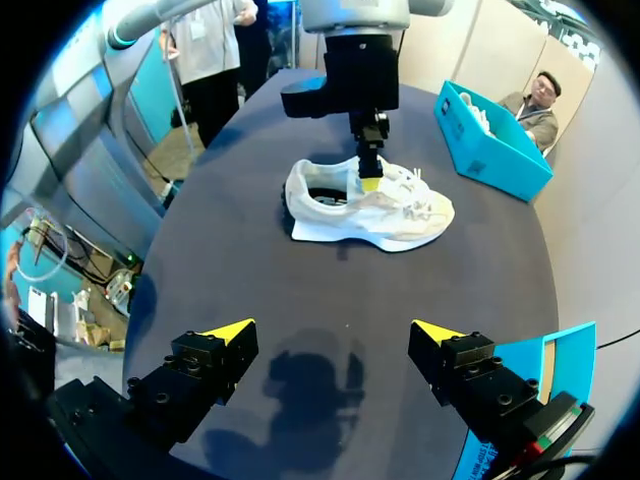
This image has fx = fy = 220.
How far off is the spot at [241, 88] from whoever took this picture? 190.6 cm.
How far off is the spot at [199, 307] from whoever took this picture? 29.3 cm.
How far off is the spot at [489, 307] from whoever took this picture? 29.0 cm.
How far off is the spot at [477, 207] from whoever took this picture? 39.3 cm.
